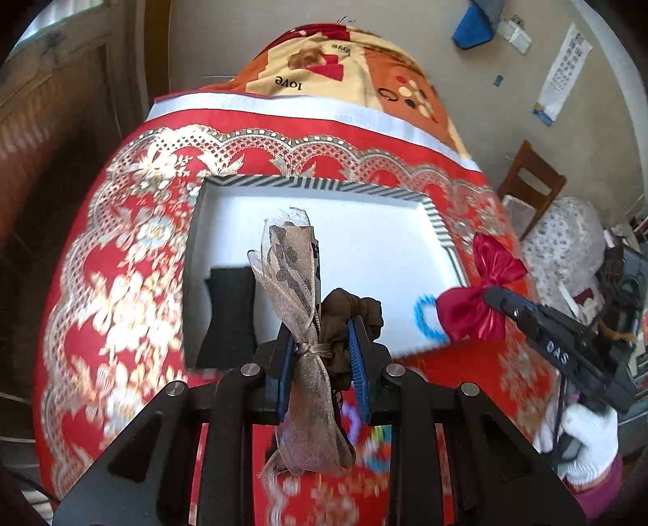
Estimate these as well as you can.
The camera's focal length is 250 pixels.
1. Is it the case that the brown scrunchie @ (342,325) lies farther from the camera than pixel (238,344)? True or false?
False.
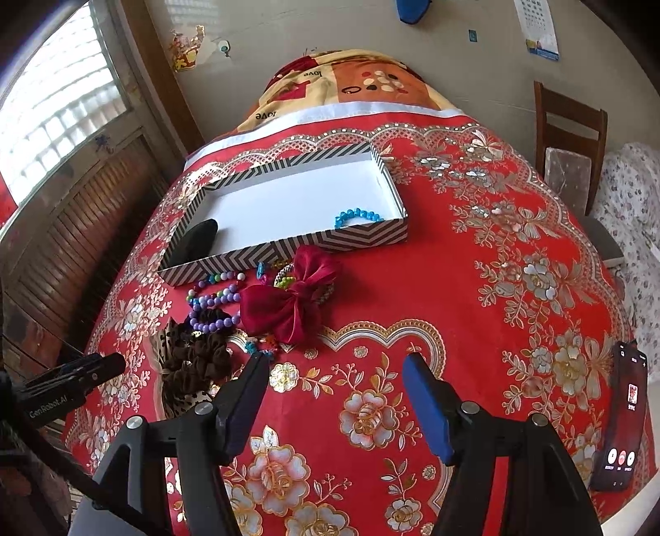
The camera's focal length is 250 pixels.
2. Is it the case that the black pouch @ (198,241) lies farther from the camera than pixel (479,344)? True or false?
True.
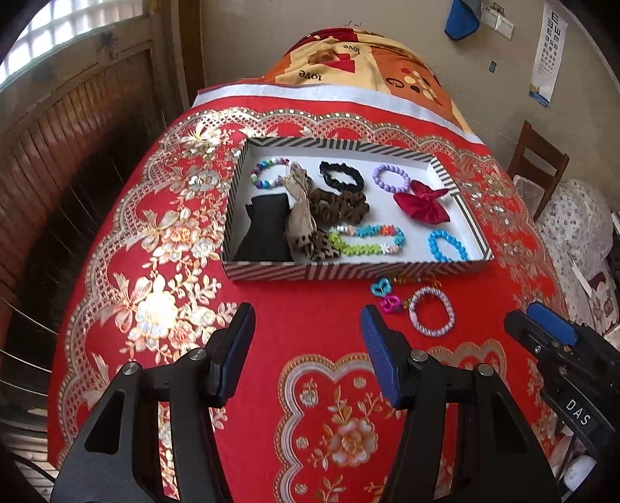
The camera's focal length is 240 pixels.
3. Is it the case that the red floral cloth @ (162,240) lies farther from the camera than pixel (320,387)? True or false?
True.
